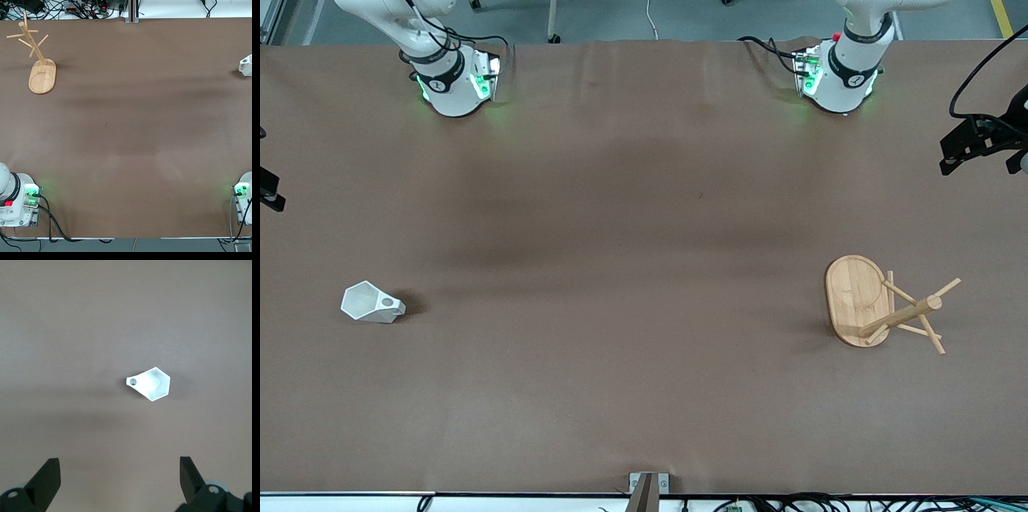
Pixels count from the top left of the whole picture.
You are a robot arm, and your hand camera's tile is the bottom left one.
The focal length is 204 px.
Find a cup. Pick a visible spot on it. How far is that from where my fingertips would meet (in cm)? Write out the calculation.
Where the fingertips would meet: pixel (120, 460), depth ≈ 16.4 cm
Cup: pixel (152, 383), depth ≈ 57.8 cm
Forward = object depth - fingertip depth = 57.8 - 16.4 = 41.4 cm
Right of the fingertips ≈ 6.3 cm
Down from the fingertips ≈ -6.9 cm
Distance = sqrt(forward^2 + right^2 + down^2) = sqrt(41.4^2 + 6.3^2 + (-6.9)^2) = 42.4 cm
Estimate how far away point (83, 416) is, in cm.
62.1
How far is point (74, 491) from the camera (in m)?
0.645
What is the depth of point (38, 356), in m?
0.603
